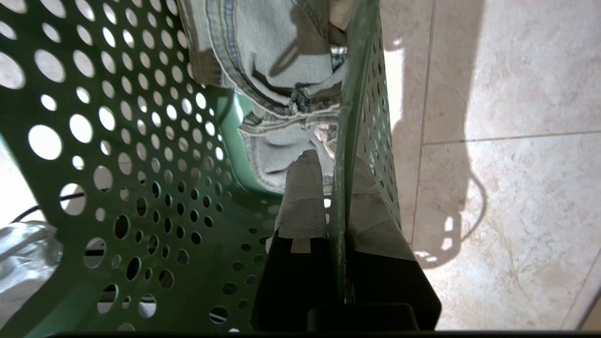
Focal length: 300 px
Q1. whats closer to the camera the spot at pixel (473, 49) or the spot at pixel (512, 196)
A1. spot at pixel (473, 49)

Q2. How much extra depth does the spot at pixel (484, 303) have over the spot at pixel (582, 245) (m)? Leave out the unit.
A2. 0.084

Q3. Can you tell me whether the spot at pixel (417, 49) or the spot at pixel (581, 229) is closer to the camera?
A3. spot at pixel (417, 49)

